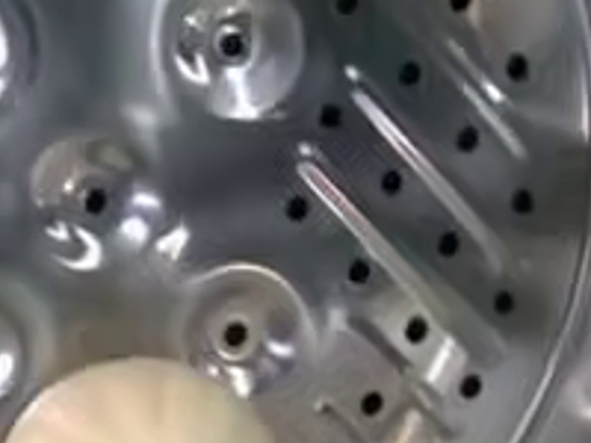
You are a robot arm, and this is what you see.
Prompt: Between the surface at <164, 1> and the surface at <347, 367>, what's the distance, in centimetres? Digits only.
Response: 10.6

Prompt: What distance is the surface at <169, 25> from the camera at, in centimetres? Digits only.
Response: 23.7

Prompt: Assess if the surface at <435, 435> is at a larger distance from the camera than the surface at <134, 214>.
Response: Yep

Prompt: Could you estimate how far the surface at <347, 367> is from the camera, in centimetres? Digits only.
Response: 26.3

